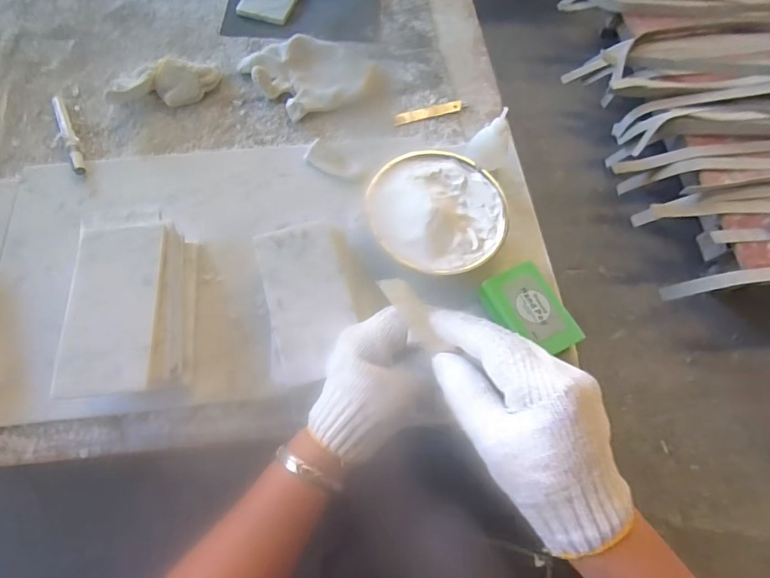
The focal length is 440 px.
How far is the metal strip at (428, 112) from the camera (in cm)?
58.2
